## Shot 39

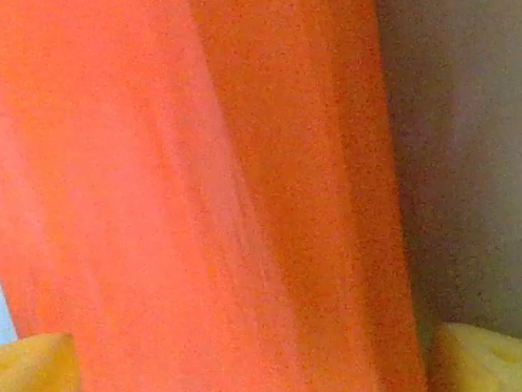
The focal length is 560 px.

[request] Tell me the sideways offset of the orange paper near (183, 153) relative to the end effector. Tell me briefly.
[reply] About 0.7 inches left.
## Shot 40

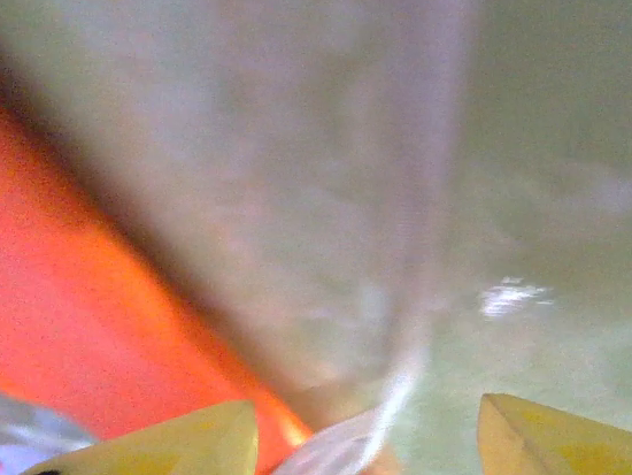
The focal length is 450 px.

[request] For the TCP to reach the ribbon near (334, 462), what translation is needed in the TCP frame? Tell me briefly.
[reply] Should be 0.4 inches left, 3.0 inches down and 2.0 inches forward.
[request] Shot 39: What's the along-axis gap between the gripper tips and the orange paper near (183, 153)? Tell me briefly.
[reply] 2.5 inches.
